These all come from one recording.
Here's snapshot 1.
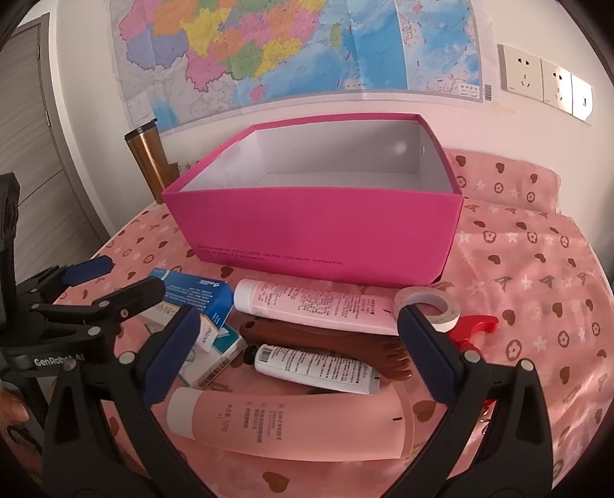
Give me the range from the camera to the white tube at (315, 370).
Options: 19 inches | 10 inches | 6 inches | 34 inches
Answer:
6 inches
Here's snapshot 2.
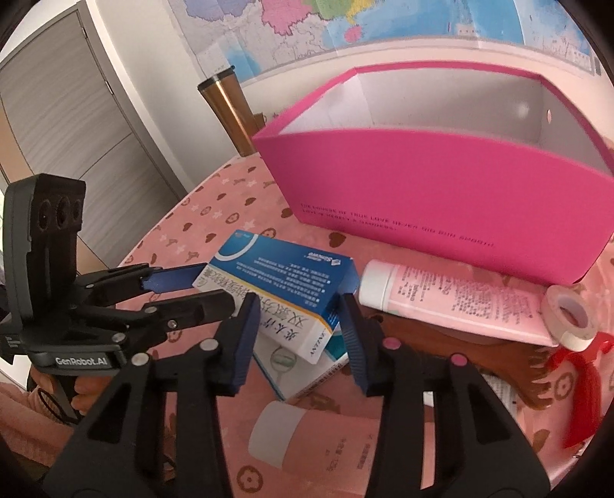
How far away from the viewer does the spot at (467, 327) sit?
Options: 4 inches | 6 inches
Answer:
4 inches
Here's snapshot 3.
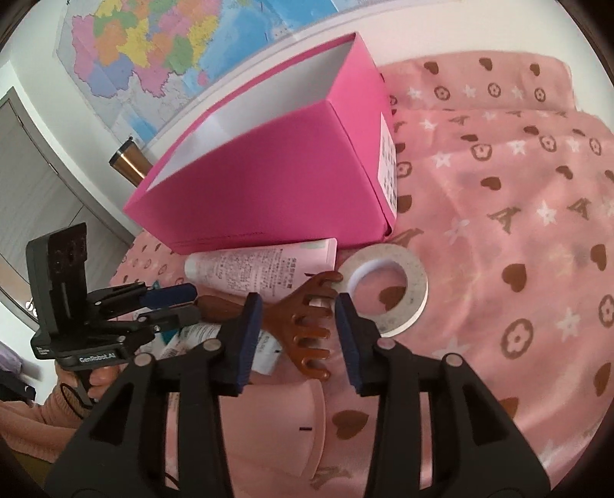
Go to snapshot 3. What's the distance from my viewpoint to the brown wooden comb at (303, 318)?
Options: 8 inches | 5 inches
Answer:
5 inches
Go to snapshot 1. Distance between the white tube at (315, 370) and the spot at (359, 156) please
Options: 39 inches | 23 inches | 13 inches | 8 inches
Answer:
13 inches
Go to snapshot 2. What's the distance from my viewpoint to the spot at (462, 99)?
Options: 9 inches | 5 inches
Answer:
9 inches
